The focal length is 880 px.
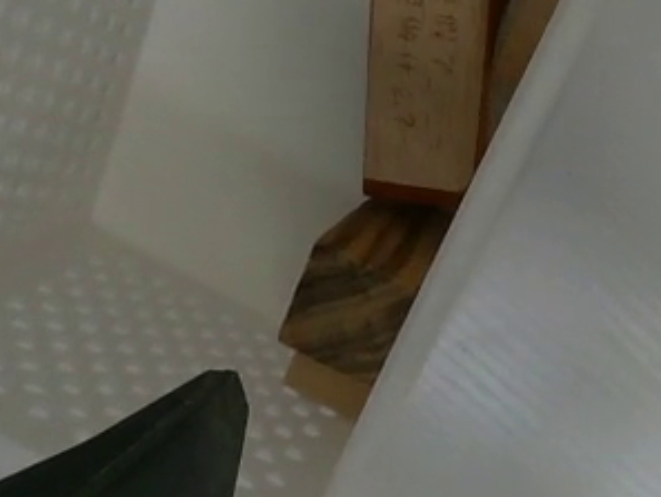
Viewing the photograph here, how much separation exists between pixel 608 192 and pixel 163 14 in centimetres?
14.2

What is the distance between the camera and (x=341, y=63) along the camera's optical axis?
0.842 ft

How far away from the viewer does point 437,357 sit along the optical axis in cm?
27.4

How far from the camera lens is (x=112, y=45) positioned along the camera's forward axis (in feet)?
0.867

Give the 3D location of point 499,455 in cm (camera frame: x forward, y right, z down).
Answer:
(27.6, 5.4, 6.7)

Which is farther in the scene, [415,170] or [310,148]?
[310,148]

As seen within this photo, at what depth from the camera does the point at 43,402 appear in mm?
215

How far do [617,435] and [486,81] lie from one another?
4.99 inches

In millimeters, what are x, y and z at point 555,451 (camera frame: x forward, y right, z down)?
(269, 71, 64)

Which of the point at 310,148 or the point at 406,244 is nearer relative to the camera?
the point at 406,244

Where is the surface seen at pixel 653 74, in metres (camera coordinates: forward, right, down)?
(0.226, 0.086, -0.047)

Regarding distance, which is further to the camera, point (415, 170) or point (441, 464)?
point (441, 464)

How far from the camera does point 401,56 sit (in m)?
0.194

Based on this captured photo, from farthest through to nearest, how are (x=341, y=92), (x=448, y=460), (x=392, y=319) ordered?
(x=448, y=460), (x=341, y=92), (x=392, y=319)

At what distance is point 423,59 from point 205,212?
0.379ft

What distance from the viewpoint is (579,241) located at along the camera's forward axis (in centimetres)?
24.7

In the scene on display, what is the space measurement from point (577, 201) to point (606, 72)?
37 mm

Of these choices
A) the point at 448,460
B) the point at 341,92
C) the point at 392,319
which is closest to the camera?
the point at 392,319

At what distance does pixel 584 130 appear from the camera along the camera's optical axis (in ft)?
0.778

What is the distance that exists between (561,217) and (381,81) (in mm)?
79

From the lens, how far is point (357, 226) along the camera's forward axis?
20.8cm

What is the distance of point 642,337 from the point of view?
248mm

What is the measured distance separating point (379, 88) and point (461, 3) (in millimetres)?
26
